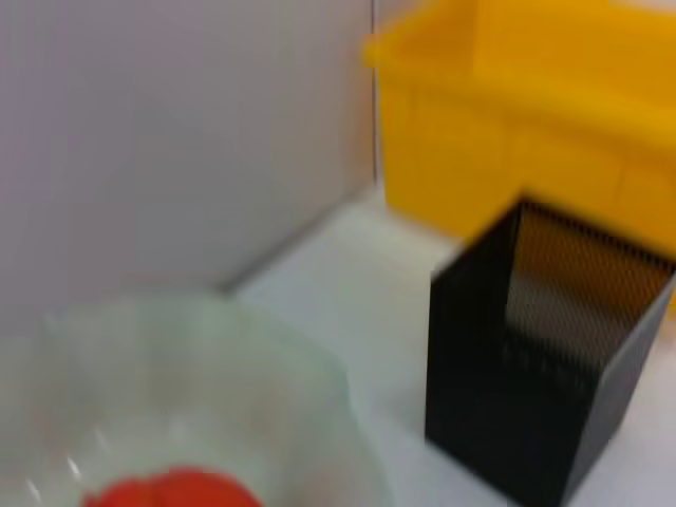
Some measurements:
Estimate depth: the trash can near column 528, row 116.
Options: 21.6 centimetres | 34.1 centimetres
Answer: 34.1 centimetres
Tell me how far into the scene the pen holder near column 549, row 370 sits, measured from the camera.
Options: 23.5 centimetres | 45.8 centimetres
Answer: 23.5 centimetres
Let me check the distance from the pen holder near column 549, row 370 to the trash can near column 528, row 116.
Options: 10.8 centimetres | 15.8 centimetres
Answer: 15.8 centimetres
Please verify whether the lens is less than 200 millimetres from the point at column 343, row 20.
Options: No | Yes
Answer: No
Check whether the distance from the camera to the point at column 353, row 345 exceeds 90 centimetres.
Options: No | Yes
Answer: No
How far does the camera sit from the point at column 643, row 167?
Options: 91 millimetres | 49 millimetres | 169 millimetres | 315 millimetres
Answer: 315 millimetres
